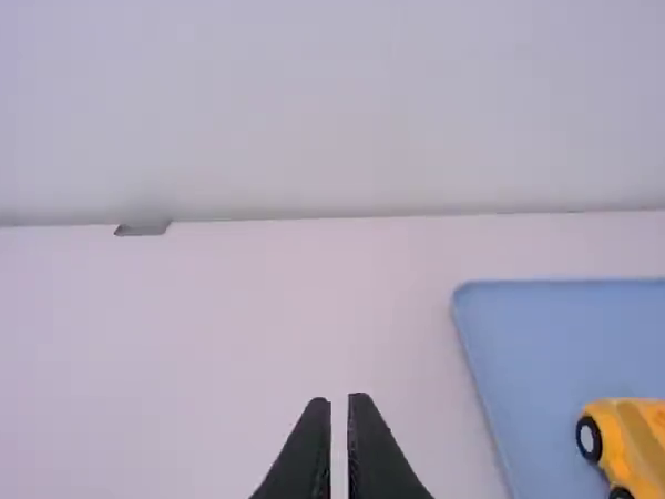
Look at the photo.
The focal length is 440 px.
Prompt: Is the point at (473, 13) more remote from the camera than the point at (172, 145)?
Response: no

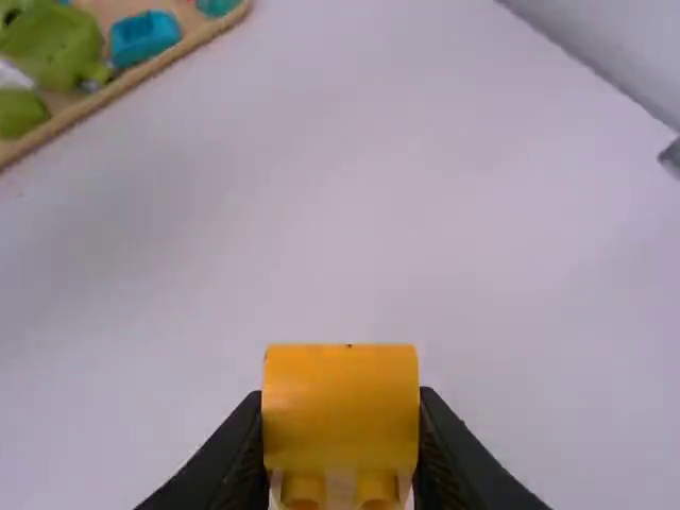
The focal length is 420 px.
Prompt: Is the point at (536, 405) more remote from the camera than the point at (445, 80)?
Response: no

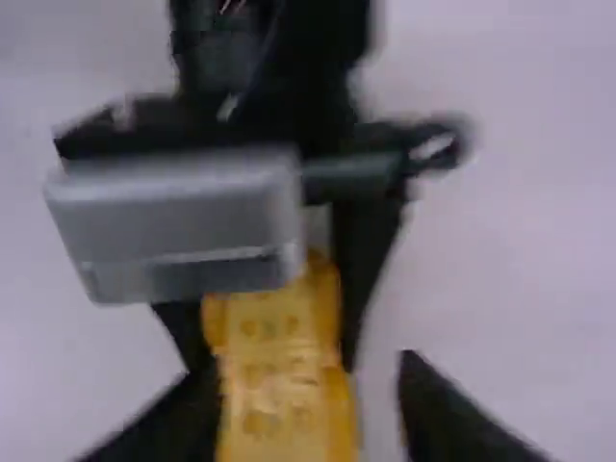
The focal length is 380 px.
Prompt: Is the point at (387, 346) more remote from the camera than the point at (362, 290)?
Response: yes

